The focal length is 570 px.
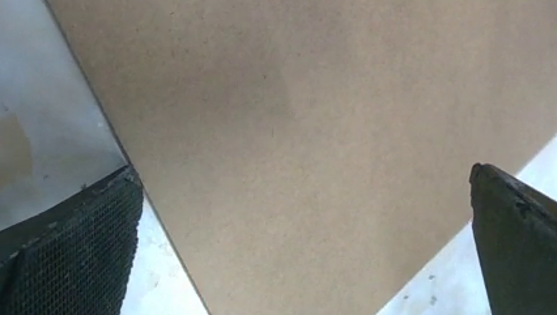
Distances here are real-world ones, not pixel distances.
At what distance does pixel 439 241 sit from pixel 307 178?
0.113 meters

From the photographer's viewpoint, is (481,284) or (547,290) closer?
(547,290)

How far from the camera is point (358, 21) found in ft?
0.602

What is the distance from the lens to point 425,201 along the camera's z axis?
25.8cm

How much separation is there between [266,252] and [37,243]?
11.4 centimetres

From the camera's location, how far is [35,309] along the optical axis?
0.313ft

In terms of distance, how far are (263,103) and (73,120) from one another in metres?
0.057

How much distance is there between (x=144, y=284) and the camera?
173 millimetres

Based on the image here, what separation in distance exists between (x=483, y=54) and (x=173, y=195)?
0.499 ft

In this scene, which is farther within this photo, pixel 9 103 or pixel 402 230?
pixel 402 230

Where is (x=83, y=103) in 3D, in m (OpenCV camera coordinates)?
(-0.047, -0.013, 0.137)

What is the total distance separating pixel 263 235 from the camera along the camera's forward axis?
19.7 cm

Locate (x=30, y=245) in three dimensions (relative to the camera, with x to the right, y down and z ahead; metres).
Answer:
(-0.040, 0.014, 0.095)

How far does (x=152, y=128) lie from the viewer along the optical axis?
15.2cm

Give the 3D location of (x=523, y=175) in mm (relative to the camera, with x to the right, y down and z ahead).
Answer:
(140, 10, 318)

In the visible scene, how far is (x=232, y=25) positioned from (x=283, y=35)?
19 millimetres

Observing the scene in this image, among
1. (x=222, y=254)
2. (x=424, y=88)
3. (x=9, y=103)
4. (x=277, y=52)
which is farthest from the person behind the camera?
(x=424, y=88)

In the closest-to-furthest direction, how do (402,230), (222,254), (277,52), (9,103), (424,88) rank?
1. (9,103)
2. (277,52)
3. (222,254)
4. (424,88)
5. (402,230)

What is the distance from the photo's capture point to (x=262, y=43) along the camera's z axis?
0.163m

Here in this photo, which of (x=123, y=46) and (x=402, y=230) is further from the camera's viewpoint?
(x=402, y=230)

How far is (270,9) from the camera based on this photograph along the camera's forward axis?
0.159 meters

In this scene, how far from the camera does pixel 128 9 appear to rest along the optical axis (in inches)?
5.27

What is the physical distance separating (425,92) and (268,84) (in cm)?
8.2
